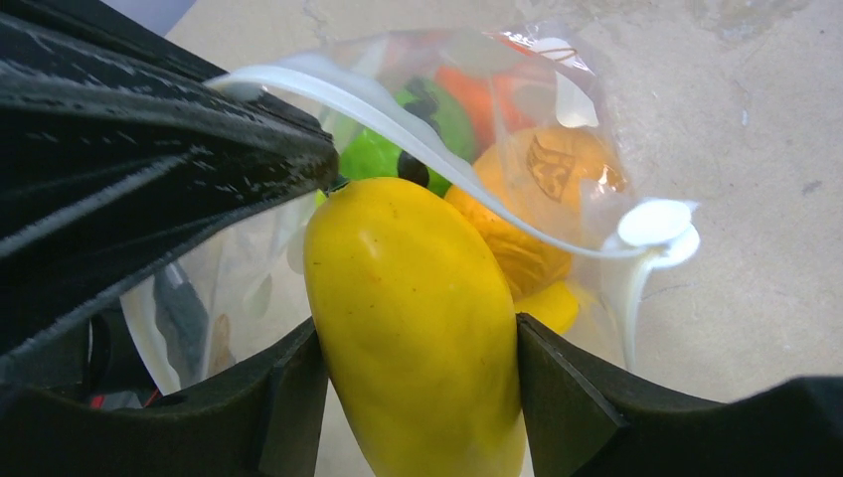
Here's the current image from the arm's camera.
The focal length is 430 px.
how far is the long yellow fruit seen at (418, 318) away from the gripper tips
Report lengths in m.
0.048 m
